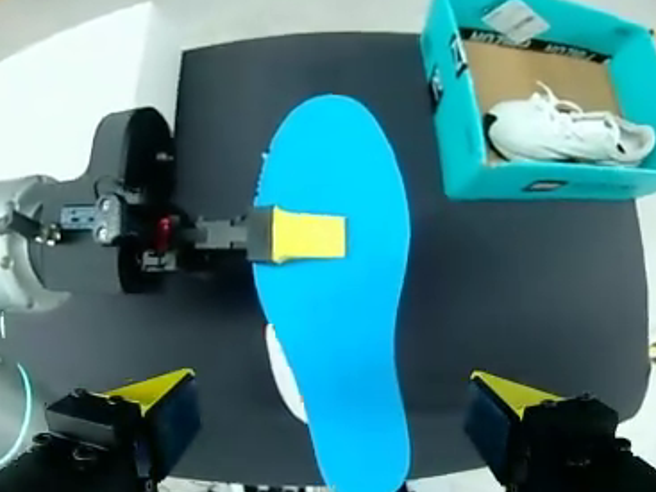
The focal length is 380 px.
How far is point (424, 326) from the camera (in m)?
0.505
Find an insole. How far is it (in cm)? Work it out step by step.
Position in the image: (338, 306)
Edge pixels: (260, 301), (399, 300)
Size in the image = √((399 − 260)² + (301 − 300)²) = 139 px
Physical size ≈ 7.7 cm
Distance = focal length × physical size / size in the image = 380 × 7.7 / 139 = 21.1 cm
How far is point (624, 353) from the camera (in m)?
0.492
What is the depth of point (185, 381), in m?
0.099
